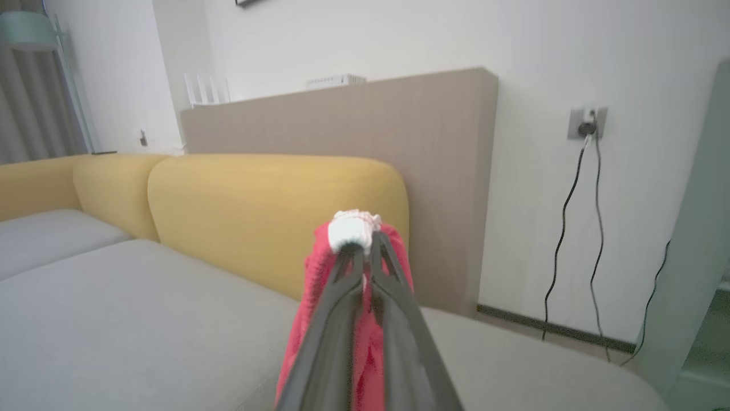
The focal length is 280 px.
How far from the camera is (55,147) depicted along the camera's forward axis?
7.577 ft

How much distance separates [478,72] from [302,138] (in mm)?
634

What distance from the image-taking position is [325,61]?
119.8 cm

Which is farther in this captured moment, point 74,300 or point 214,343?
point 74,300

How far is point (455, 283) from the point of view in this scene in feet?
2.858

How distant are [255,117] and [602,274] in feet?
4.613

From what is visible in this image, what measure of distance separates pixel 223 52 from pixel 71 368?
1580 millimetres

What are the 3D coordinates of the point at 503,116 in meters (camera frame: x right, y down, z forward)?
(0.456, -0.337, 0.911)

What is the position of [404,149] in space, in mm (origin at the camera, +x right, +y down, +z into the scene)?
(117, -205, 829)

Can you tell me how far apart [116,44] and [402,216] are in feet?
6.758

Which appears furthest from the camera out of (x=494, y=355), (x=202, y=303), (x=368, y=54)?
(x=368, y=54)

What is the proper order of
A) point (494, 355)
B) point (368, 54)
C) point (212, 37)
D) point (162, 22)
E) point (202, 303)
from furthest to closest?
1. point (212, 37)
2. point (162, 22)
3. point (368, 54)
4. point (202, 303)
5. point (494, 355)

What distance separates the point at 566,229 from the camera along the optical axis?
3.008 feet

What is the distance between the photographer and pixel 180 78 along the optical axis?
1.426 metres

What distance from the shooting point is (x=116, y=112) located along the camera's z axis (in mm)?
1862

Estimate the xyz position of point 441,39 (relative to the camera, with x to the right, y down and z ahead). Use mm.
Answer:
(260, -612, 941)

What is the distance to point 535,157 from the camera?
896 millimetres

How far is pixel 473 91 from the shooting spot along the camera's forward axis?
0.684 meters

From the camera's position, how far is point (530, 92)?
0.851 metres

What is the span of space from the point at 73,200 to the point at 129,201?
3.327 feet

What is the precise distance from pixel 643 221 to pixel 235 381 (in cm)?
114.6

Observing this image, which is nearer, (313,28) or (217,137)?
(313,28)

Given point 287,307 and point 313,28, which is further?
point 313,28
